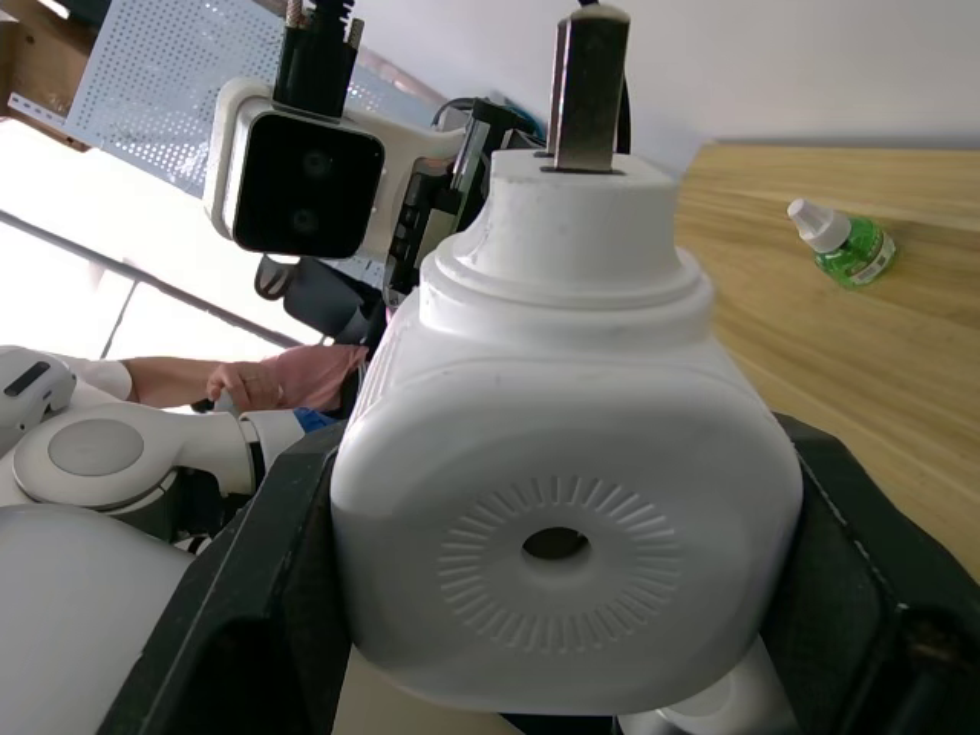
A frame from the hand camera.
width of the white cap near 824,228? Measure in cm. 2.9
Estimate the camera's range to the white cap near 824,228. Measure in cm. 42.5
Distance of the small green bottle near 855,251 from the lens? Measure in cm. 43.3
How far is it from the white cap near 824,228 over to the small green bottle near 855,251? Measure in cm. 3.2
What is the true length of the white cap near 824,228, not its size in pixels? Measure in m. 0.044
